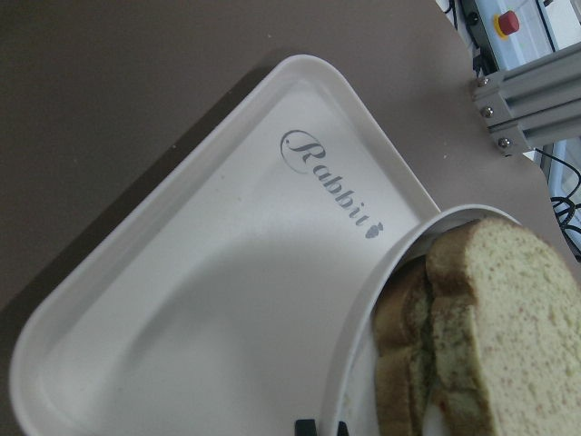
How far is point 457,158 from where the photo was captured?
33.2 cm

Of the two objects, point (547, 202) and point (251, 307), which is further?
point (547, 202)

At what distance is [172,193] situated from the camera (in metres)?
0.18

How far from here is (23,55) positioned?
16.1cm

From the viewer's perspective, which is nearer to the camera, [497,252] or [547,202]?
[497,252]

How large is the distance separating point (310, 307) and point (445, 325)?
0.293 feet

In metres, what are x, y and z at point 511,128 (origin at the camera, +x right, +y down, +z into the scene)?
(0.182, -0.076, 0.348)

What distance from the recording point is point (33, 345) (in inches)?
5.63

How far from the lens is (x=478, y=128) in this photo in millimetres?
356

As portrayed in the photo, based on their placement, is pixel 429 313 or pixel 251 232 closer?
pixel 429 313

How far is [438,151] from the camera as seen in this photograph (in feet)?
1.04

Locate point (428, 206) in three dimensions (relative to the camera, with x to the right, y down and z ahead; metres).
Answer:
(0.092, -0.009, 0.285)

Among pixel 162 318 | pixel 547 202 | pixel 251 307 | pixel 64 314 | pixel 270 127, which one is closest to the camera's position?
pixel 64 314

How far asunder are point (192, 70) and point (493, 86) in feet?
0.84

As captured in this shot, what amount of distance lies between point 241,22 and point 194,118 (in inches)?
2.55

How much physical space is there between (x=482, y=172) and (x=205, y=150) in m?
0.25

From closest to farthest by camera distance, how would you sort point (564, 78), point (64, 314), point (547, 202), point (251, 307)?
point (64, 314) < point (251, 307) < point (564, 78) < point (547, 202)

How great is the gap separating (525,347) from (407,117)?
0.19 meters

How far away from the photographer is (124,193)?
0.579 ft

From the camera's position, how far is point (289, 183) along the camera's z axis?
0.746 ft

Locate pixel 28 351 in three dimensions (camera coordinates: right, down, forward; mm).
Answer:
(-88, 44, 141)

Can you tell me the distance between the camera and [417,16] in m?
0.33

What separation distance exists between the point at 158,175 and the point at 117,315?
61 mm
